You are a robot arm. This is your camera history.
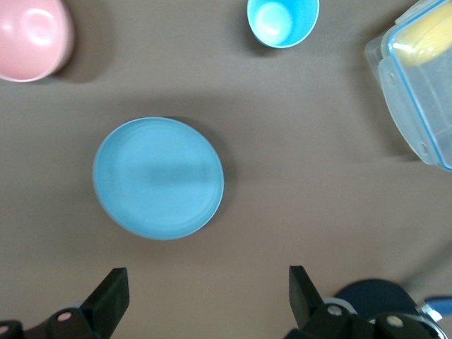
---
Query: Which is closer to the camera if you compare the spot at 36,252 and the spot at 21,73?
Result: The spot at 21,73 is closer.
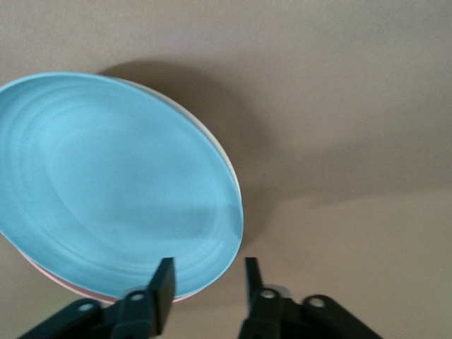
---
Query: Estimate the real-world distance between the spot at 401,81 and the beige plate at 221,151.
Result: About 129 mm apart.
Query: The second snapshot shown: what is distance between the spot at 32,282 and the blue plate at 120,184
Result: Approximately 192 mm.
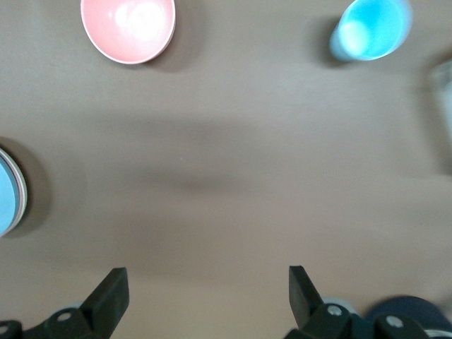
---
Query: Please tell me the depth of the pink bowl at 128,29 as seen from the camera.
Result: About 424 mm.
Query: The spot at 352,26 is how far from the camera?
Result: 398 mm from the camera.
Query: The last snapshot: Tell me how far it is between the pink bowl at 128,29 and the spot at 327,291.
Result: Somewhere around 567 mm.
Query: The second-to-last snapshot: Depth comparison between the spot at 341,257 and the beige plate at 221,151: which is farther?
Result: The spot at 341,257 is further.
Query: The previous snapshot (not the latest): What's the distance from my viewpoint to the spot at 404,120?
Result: I'd estimate 193 mm.
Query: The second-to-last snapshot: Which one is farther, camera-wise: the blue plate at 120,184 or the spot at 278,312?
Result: Farther: the blue plate at 120,184
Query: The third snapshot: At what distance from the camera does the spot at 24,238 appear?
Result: I'd say 544 mm.
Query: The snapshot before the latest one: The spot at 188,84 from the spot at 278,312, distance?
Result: ~155 mm
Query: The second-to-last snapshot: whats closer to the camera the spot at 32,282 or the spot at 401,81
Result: The spot at 401,81, by the look of it.
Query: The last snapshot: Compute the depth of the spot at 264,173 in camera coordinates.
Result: The camera is 465 mm from the spot at 264,173.
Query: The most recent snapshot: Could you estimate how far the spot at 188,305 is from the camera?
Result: About 543 mm.
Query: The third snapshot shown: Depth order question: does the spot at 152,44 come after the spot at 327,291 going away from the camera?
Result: no
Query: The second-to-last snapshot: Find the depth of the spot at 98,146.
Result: Somewhere near 204 mm.
